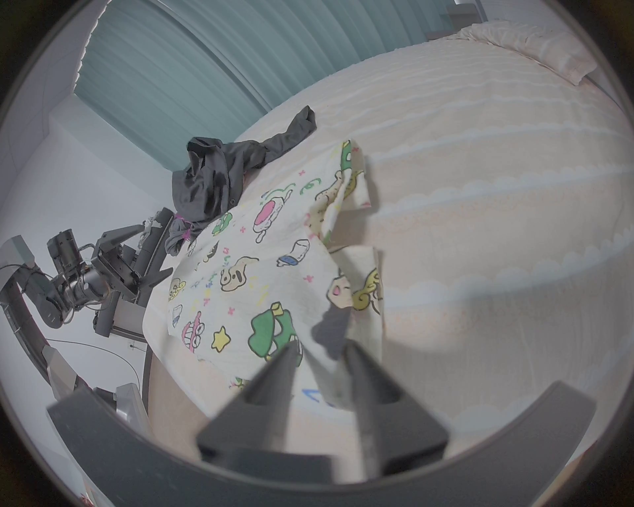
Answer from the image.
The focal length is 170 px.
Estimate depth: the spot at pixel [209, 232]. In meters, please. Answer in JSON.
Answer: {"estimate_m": 0.263}
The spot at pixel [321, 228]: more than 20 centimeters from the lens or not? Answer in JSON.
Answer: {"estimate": false}
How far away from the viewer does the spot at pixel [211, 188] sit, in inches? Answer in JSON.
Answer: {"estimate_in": 12.1}
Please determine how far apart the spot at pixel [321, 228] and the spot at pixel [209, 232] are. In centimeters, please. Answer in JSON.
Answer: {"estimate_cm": 24.0}
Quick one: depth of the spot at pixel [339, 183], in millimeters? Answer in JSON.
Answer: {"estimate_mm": 122}
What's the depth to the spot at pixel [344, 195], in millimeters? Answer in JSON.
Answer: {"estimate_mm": 128}
